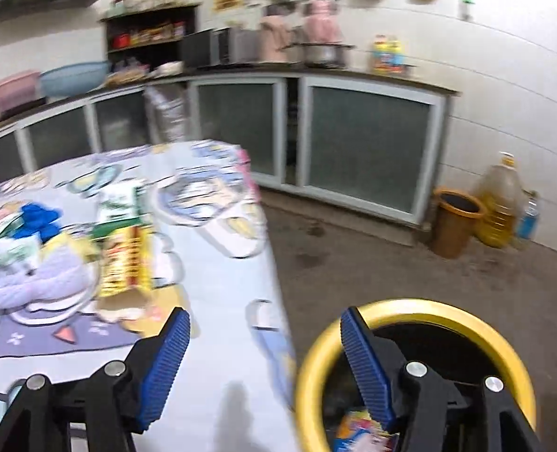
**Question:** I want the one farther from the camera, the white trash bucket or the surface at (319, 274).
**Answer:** Can't see any white trash bucket

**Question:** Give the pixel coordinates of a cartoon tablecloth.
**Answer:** (219, 402)

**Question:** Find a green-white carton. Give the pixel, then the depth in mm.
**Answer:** (120, 204), 386 millimeters

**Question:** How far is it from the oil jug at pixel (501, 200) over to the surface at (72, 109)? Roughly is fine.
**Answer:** 2445 millimeters

